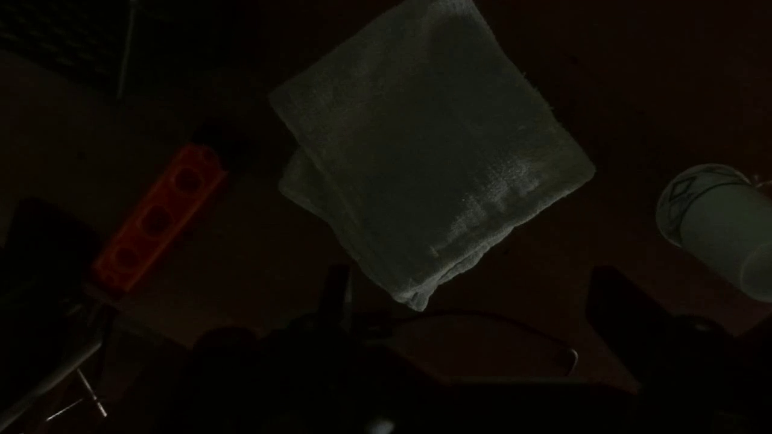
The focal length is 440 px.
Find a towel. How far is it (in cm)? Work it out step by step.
Pixel: (438, 155)
Edge pixels: (339, 45), (488, 248)
Size in pixels = √((488 − 339)² + (248 − 45)²) = 252 px
Real size ≈ 19.6 cm
Depth = focal length × real size ÷ size in pixels = 440 × 19.6 ÷ 252 = 34.2 cm
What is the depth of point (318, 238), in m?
0.424
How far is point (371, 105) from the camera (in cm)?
35.3
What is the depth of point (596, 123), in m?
0.351
